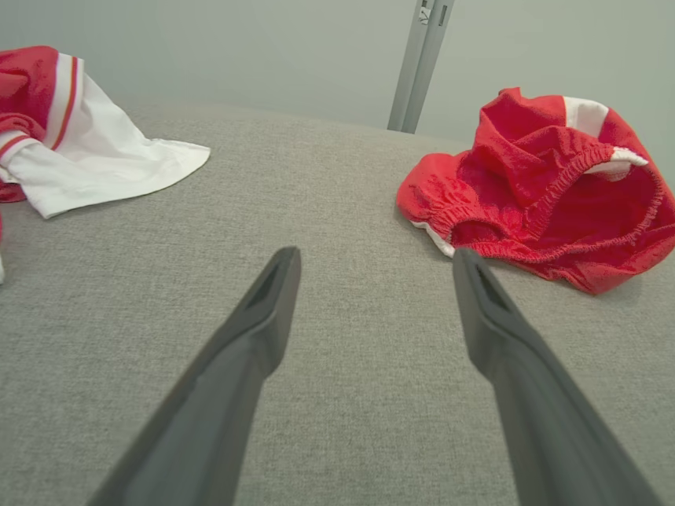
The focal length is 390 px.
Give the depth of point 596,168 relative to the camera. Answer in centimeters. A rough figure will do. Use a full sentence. The z-distance from the camera to point 596,168 is 25 centimeters.
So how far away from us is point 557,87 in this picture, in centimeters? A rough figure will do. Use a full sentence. The distance from the camera to point 557,87 is 77 centimeters.
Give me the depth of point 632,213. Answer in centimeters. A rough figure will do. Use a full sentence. Along the camera's viewing axis, point 632,213 is 25 centimeters out.
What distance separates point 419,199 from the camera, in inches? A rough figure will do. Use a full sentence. From the viewpoint of this photo, point 419,199 is 11 inches away.
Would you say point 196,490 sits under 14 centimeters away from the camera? Yes
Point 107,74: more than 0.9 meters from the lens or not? No
